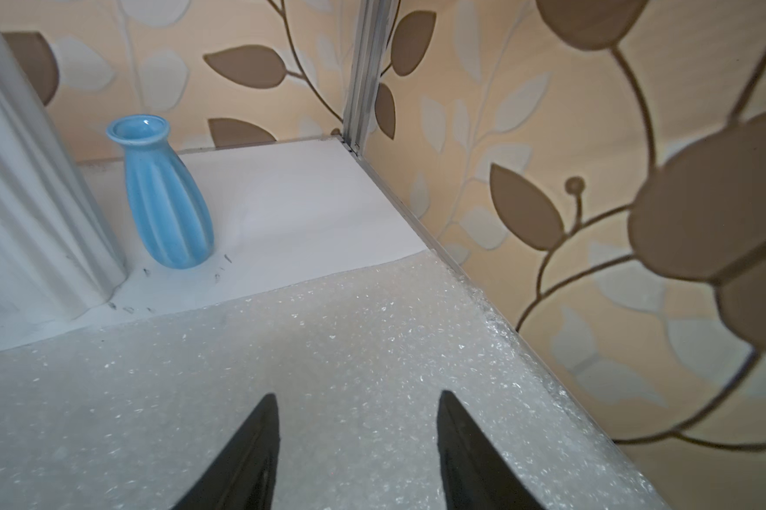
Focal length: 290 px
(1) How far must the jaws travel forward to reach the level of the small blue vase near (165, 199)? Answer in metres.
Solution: 0.17 m
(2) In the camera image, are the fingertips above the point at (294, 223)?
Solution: no
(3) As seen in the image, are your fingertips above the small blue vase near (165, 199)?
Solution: no
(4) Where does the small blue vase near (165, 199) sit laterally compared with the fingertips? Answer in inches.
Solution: 6 in to the left
